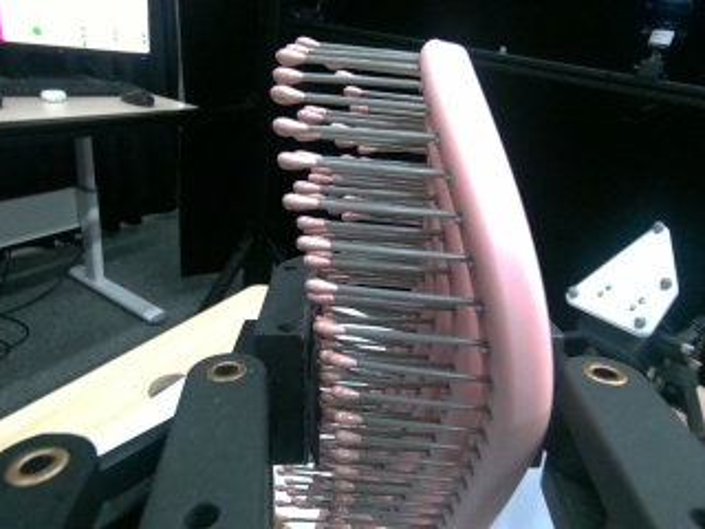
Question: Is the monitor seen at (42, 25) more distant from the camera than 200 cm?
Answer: no

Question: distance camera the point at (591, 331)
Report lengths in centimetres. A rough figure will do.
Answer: 29 cm

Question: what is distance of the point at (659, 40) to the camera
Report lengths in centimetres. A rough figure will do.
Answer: 103 cm

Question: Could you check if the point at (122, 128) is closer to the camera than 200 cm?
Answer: yes

